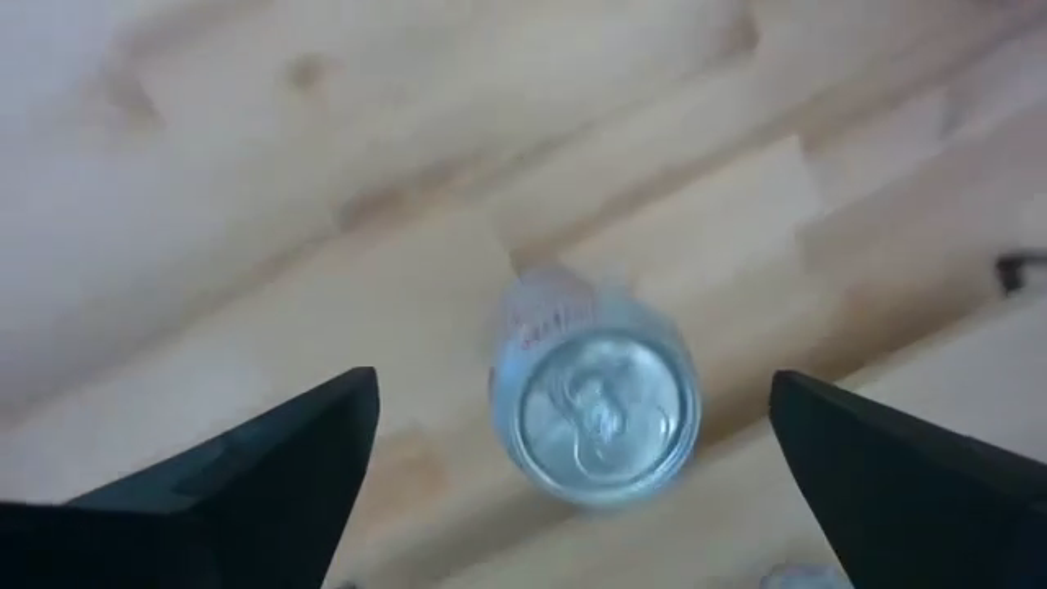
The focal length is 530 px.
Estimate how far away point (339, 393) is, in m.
0.090
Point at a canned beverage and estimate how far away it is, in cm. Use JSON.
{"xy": [594, 378], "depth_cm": 14.9}
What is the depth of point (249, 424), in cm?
7.7
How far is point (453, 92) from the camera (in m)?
0.248
